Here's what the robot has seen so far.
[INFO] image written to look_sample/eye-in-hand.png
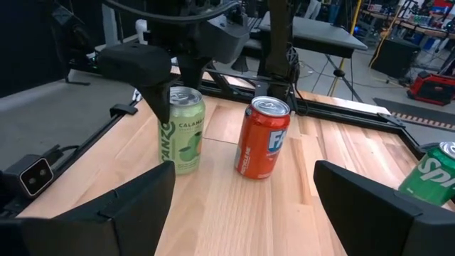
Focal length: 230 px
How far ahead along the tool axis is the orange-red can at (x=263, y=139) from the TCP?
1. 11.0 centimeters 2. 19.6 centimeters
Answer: 2. 19.6 centimeters
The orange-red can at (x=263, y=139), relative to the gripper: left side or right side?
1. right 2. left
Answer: 1. right
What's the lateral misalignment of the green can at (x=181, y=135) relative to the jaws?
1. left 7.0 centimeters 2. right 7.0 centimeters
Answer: 1. left 7.0 centimeters
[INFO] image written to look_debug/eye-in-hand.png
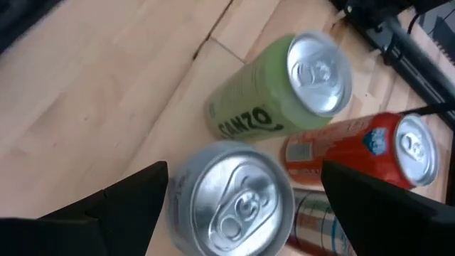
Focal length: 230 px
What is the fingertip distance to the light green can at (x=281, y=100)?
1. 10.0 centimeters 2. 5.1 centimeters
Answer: 2. 5.1 centimeters
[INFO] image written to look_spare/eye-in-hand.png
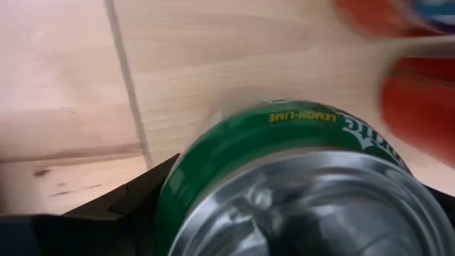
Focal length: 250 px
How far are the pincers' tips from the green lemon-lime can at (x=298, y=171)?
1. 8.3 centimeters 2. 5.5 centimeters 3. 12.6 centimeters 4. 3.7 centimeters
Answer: 2. 5.5 centimeters
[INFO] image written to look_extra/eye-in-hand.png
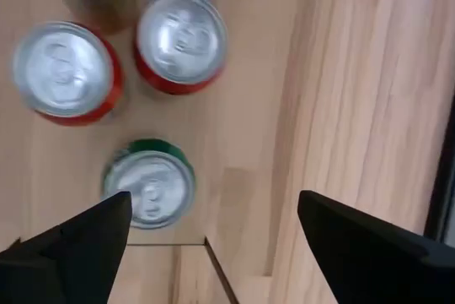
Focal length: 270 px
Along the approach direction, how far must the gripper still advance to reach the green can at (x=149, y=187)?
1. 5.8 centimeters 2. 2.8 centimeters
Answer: 1. 5.8 centimeters
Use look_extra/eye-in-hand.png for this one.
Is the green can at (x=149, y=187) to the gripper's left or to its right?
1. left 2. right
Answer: 1. left
